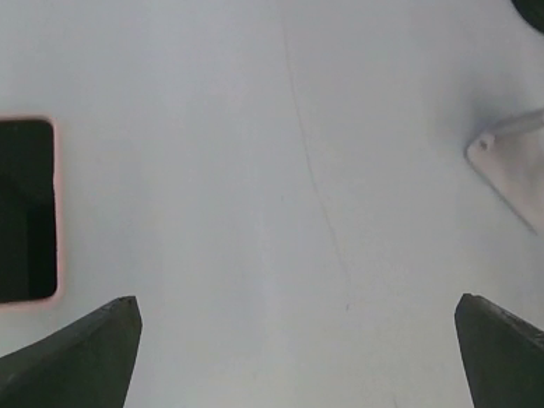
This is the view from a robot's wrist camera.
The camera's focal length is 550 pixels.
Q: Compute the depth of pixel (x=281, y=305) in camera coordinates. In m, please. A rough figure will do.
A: 0.44
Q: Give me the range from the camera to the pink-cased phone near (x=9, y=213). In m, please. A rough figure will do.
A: 0.42
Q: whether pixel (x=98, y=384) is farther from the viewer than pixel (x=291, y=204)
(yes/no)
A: No.
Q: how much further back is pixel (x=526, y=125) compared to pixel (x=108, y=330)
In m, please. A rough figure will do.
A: 0.36
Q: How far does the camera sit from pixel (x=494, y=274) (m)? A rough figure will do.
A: 0.48
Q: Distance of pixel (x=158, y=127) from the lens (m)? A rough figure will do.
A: 0.47
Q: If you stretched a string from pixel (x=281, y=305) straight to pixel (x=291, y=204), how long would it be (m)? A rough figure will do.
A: 0.09
